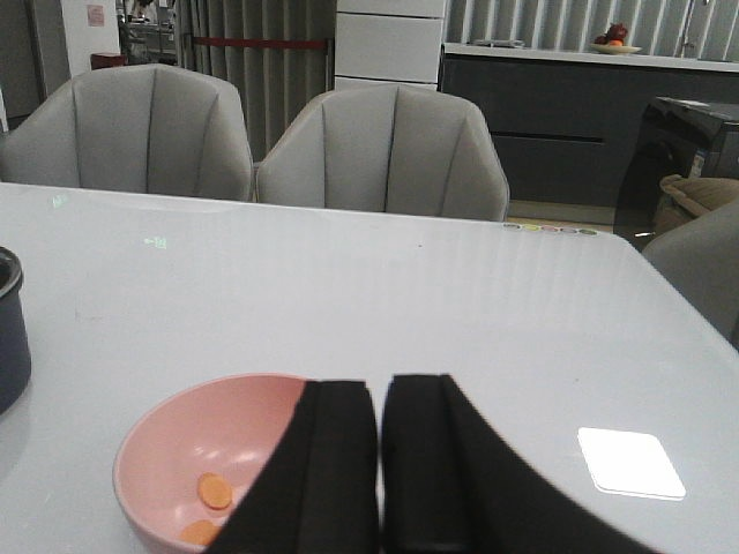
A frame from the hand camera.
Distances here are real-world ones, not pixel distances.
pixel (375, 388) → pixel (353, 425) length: 0.370 meters
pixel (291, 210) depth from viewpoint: 0.873 meters
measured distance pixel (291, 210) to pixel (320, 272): 0.238 meters
